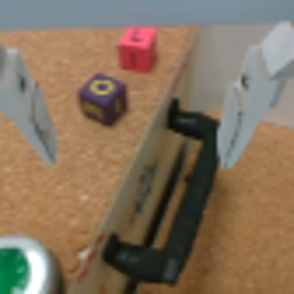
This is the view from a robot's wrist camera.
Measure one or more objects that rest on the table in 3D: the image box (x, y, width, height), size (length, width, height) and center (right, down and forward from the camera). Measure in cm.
1. purple letter cube: [80, 74, 46, 52], [3.8, 3.5, 3.8], [-4.3, -4.5, 37.3] cm

